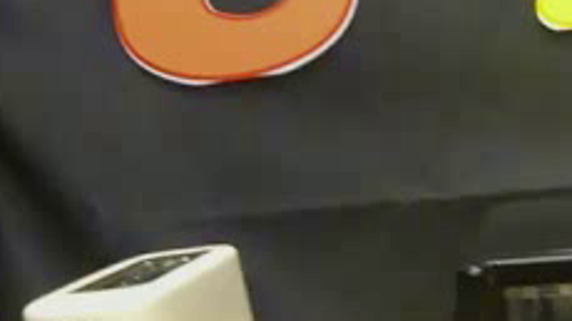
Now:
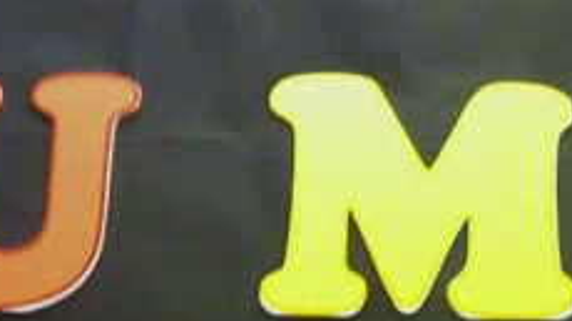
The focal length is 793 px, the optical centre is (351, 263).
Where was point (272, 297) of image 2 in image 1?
[551, 13]
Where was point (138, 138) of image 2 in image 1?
out of view
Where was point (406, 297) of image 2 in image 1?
out of view
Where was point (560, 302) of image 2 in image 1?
out of view
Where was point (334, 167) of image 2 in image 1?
out of view
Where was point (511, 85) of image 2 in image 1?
out of view
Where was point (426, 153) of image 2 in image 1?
out of view
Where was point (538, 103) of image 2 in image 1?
out of view
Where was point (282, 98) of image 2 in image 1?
out of view
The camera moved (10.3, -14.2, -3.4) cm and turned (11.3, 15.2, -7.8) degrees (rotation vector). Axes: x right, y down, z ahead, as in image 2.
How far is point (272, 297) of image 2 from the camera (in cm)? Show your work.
In image 1: (551, 13)
Lens distortion: too large to triangulate
Depth by eye ≈ 83.6 cm
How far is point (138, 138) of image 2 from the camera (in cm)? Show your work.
In image 1: out of view, so can't triangulate
Depth by eye ≈ 83.8 cm
